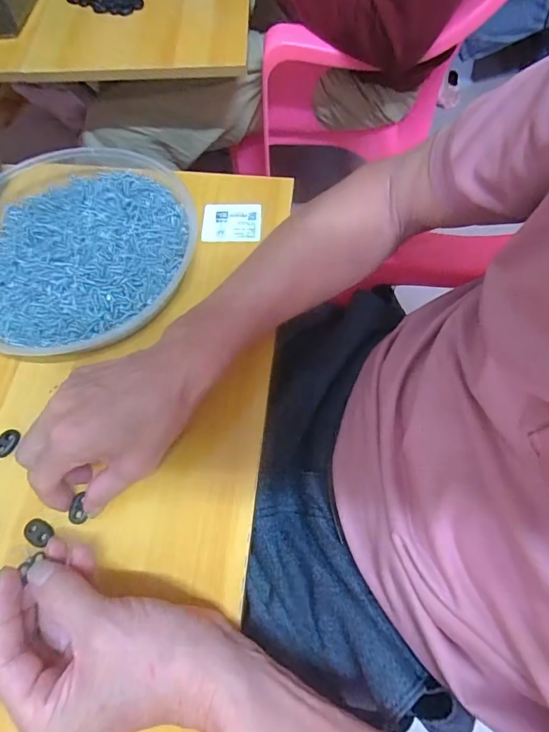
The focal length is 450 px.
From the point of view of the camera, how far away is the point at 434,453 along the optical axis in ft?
0.98

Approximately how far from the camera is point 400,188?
13.39 inches

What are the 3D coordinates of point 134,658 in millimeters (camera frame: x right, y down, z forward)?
(-70, 146, 247)

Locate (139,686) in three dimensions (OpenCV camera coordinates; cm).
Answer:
(-6.7, 15.8, 24.4)

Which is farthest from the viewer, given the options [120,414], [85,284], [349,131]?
[349,131]

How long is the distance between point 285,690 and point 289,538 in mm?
131

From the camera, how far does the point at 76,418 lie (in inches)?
11.44

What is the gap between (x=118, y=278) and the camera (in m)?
0.40

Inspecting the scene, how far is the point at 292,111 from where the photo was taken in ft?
2.36

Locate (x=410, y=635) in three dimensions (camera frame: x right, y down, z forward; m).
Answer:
(0.093, 0.182, 0.324)

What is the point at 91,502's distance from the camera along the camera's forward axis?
0.33 meters

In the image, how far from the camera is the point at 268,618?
1.226 ft

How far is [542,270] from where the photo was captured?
247 mm

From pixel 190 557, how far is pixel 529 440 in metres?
0.24

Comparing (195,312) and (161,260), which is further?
(161,260)

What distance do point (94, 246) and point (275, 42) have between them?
412 mm

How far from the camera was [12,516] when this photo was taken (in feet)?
1.15

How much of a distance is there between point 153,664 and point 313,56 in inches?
26.98

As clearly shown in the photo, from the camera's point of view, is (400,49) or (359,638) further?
(400,49)

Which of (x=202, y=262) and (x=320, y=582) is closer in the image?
(x=320, y=582)

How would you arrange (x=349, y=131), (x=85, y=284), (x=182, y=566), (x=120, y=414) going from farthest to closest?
(x=349, y=131) → (x=85, y=284) → (x=182, y=566) → (x=120, y=414)

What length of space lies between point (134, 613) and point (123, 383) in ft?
0.43

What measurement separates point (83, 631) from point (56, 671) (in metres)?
0.03
